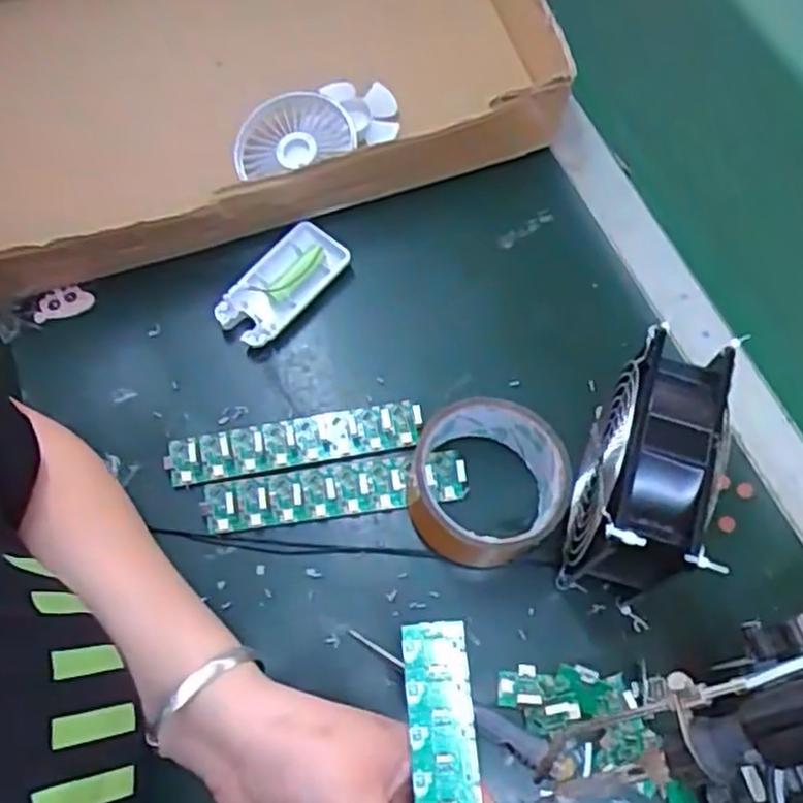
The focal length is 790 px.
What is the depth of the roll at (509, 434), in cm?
45.8
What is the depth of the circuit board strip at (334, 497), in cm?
47.9
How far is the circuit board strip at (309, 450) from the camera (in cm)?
49.1
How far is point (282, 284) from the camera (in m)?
0.530
